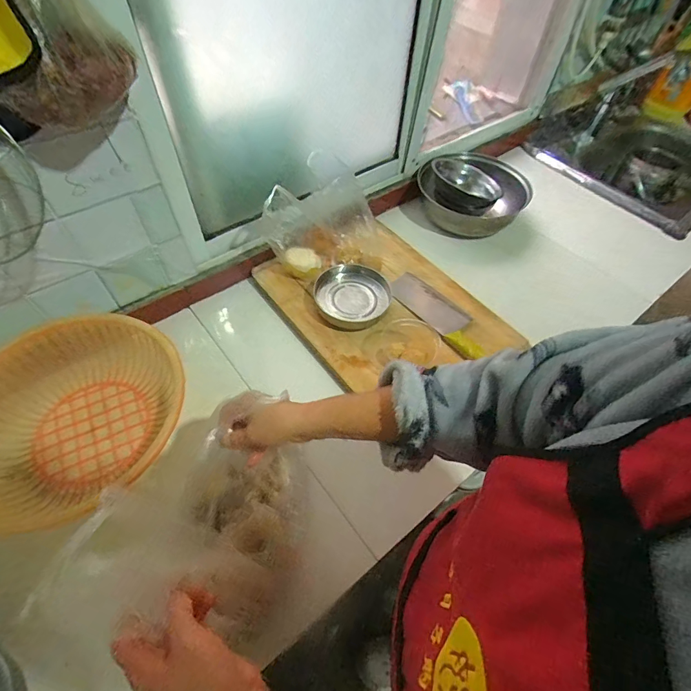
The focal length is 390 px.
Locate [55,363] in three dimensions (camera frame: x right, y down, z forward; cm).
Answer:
(-49.7, 3.2, 67.3)

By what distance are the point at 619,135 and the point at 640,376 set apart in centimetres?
130.1

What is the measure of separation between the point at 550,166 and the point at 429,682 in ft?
3.962

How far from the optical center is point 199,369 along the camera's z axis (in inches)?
29.35

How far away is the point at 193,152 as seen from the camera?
62.1cm

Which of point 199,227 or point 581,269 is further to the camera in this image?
point 581,269

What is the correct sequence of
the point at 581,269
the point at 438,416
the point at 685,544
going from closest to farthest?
the point at 685,544, the point at 438,416, the point at 581,269

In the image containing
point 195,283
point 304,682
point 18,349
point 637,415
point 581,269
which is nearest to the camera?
point 637,415

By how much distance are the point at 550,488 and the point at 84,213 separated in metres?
0.654

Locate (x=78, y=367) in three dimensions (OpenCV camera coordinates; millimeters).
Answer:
(-473, 39, 695)

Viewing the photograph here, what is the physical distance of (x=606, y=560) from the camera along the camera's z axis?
200 mm

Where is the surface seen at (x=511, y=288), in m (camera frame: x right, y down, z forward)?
(0.369, -0.127, 0.874)

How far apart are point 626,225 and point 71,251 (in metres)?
1.135

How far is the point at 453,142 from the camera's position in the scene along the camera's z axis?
108.8 cm

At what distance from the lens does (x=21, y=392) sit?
0.635 meters

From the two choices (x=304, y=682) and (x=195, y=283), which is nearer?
(x=195, y=283)

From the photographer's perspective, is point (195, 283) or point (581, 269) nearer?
point (195, 283)

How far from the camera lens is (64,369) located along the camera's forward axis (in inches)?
26.92

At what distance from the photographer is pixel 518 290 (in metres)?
0.871

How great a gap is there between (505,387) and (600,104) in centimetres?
130.0

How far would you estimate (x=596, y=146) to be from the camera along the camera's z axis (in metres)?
1.203

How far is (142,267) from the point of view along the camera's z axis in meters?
0.680

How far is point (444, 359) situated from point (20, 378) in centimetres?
70.1
